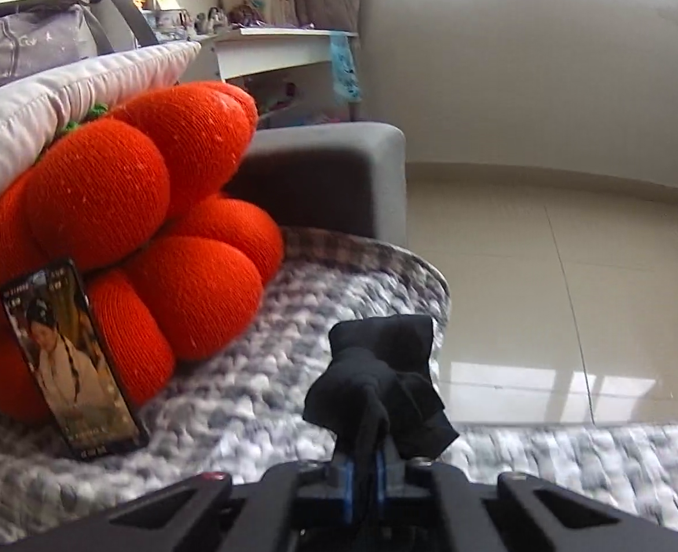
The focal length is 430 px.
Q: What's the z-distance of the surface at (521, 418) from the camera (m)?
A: About 0.749 metres
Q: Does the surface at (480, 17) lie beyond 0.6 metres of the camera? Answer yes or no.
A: Yes
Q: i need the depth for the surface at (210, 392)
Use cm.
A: About 34.7 centimetres
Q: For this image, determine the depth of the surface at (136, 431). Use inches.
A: About 11.9 inches
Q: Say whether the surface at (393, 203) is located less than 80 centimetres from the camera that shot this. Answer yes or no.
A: Yes
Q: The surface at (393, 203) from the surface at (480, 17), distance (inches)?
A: About 60.4 inches
